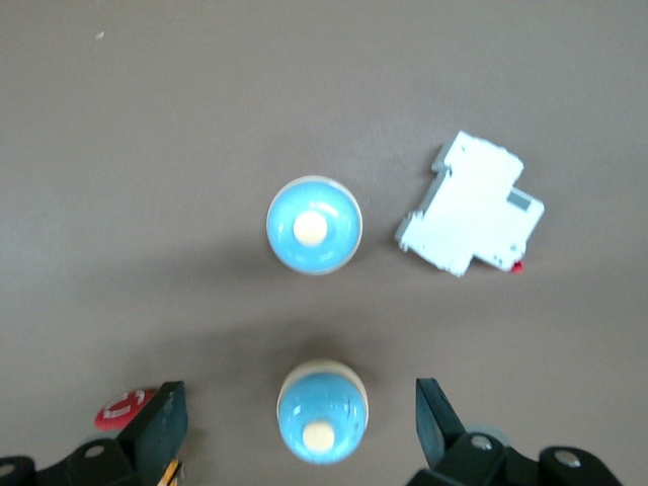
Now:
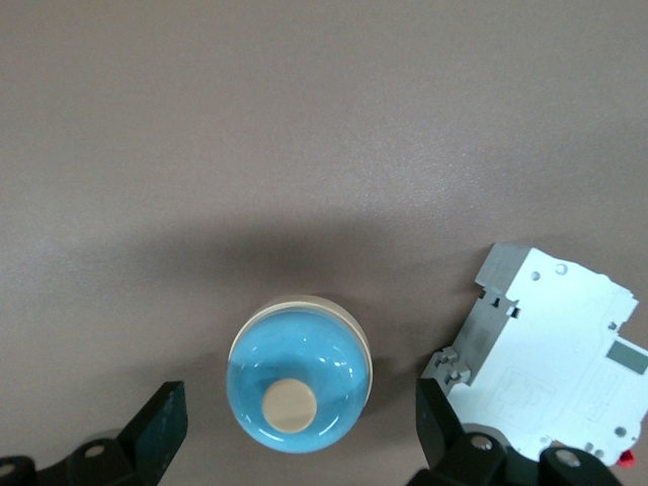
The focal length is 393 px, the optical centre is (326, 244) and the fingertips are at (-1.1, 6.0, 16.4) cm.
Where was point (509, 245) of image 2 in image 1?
[450, 138]
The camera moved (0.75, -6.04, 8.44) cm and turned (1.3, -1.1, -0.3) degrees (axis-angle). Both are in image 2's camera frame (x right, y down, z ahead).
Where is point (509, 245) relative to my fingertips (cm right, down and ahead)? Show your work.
In image 1: (450, 138)
Lens distortion: small
Without the rotation = (450, 138) rotated by (-1.3, 1.1, 0.3) degrees = (458, 148)
Parallax in y = 148 - 245 = -97 px
Pixels from centre = 148 - 244 = -96 px
Depth = (focal length × move down - pixels from centre × move ahead) / parallax = (393 × (-6.04) - (-96) × 8.44) / (-97) = (-2373.72 - (-810.24)) / (-97) = -1563.48 / (-97) = 16.1 cm
Right of the camera = (x - centre x) × depth / focal length = (509 - 326) × 16.1 / 393 = 7.5 cm
Down from the camera = (y - centre y) × depth / focal length = (245 - 244) × 16.1 / 393 = 0.0 cm
From the fingertips = (right, down, depth) - fingertips = (7.5, 0.0, 16.1) - (-1.1, 6.0, 16.4) = (8.6, -6.0, -0.3) cm
If I closed now, would that point be between the fingertips? no
